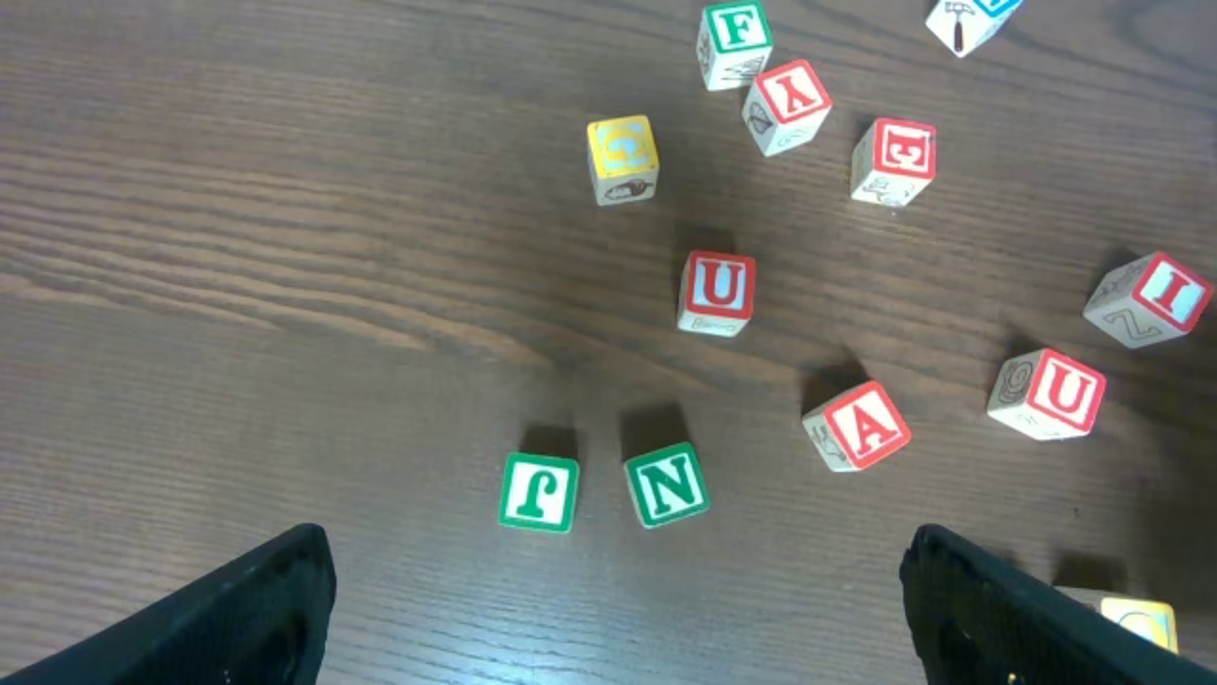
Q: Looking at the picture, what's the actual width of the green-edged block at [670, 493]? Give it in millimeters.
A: Roughly 30 mm.
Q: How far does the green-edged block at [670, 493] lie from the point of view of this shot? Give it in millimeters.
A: Roughly 256 mm.
